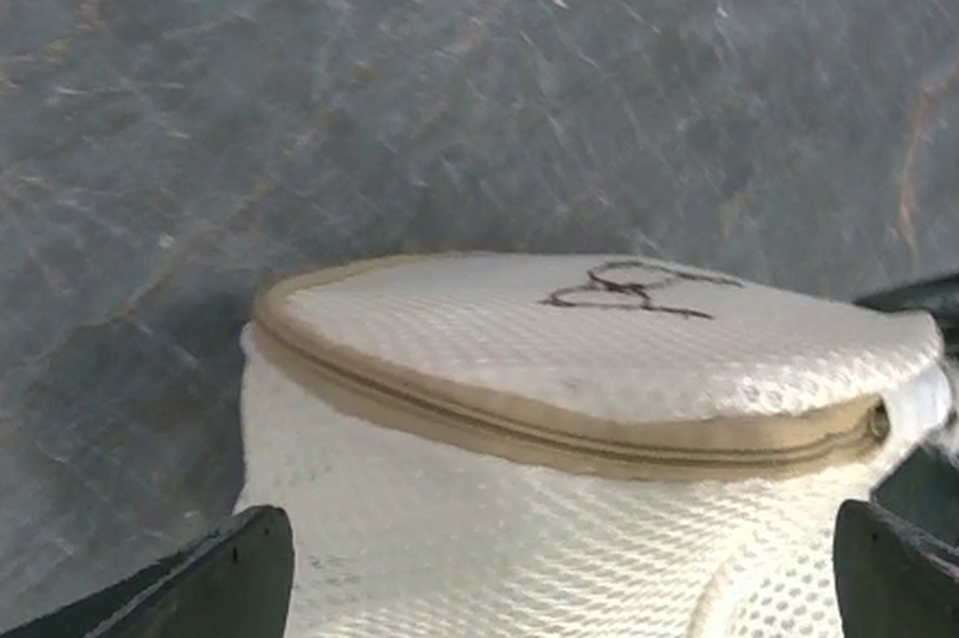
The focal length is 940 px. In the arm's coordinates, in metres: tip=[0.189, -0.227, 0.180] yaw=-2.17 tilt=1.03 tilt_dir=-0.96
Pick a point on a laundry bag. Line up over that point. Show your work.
Laundry bag: at (565, 441)
Going straight down, the gripper lands at: (475, 508)
Gap right in the image: about 0.010 m
Gap up in the image: about 0.013 m
Image right, in the arm's axes = (cos(yaw), sin(yaw)) = (cos(-2.17), sin(-2.17)) = (-0.564, -0.826)
Image up, in the arm's axes = (-sin(yaw), cos(yaw)) = (0.826, -0.564)
Move = gap right * image right + gap up * image up = 0.010 * (-0.564, -0.826) + 0.013 * (0.826, -0.564) = (0.005, -0.016) m
Target = tip + move = (0.189, -0.227) + (0.005, -0.016) = (0.194, -0.243) m
Distance to move = sqrt(0.005^2 + (-0.016)^2) = 0.017 m
Lined up before the move (within 0.02 m)? 0.017 < 0.02, so yes
